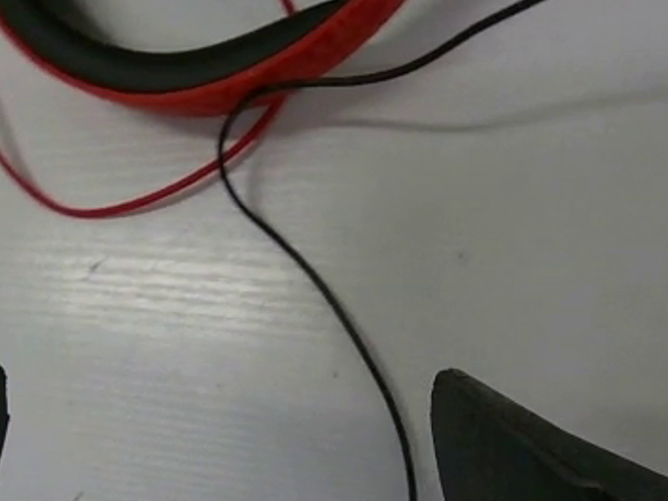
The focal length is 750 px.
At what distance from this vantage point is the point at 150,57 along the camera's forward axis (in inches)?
8.62

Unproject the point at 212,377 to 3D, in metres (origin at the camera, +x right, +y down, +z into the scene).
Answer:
(-0.039, 0.041, 0.237)

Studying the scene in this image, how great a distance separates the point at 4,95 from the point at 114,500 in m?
0.153

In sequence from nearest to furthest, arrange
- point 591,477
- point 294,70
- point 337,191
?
point 591,477 < point 294,70 < point 337,191

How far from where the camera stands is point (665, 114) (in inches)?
8.77

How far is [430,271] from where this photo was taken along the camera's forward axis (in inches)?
9.00

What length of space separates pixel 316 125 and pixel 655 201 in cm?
10.1

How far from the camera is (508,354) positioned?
221 millimetres

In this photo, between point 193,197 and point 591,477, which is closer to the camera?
point 591,477

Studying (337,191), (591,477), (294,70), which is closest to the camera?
(591,477)

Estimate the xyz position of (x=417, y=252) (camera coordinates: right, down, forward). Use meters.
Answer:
(0.024, 0.001, 0.230)

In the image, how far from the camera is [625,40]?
0.228 m

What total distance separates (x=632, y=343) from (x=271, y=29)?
0.134 metres

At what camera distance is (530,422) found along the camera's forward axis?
115mm

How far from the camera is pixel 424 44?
239 mm

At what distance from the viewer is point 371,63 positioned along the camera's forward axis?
0.241 metres

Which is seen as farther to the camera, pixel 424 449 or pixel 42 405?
pixel 42 405

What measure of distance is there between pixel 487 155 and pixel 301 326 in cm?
7.6

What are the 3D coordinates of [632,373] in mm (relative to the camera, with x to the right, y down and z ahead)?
(82, 34, 214)

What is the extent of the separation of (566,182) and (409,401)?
78 mm

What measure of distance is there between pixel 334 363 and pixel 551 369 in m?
0.063

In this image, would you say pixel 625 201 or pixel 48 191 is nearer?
pixel 625 201

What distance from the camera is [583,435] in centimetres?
21.4
